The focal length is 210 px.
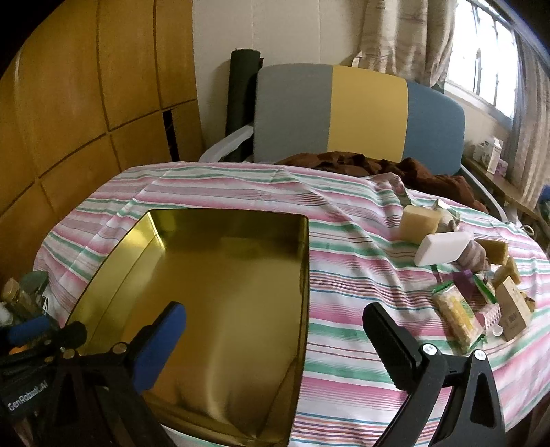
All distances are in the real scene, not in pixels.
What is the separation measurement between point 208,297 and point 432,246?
31.4 cm

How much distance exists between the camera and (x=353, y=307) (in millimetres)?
234

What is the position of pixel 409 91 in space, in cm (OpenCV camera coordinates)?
(65.4, -71.9, 66.7)

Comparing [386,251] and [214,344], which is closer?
[214,344]

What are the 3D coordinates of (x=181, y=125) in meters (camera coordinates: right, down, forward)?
(-0.573, -0.721, 1.090)

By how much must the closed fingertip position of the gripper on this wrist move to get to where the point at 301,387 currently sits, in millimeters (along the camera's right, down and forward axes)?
(27, 108, 41)

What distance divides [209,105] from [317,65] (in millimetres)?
796

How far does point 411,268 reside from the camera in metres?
0.272

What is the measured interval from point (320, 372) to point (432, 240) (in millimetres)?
224

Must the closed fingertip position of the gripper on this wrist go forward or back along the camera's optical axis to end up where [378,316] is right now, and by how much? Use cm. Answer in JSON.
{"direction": "back", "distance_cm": 4.2}

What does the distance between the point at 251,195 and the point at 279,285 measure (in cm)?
22.2

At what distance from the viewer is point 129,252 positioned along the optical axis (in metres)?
0.283

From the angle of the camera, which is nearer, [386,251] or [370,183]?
[386,251]

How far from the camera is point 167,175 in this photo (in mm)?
540

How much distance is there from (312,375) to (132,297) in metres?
0.259

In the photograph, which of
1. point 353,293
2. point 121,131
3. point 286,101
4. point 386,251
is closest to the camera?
point 353,293

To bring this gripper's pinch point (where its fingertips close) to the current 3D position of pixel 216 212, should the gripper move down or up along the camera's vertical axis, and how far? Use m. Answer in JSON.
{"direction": "up", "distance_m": 0.081}

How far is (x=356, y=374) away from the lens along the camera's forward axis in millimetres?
174

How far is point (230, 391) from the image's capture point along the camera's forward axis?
0.169 meters

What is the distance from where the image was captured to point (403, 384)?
0.189 feet

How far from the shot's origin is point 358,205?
392 millimetres

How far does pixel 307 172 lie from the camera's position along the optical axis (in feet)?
1.637

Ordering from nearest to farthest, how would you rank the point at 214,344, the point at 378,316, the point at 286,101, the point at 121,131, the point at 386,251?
the point at 378,316 < the point at 214,344 < the point at 386,251 < the point at 121,131 < the point at 286,101

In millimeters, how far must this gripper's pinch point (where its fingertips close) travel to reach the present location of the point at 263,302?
128

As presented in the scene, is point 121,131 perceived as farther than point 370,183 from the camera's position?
Yes

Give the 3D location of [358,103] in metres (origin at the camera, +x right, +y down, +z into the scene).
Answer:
(0.397, -0.640, 0.775)

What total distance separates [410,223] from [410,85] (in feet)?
3.035
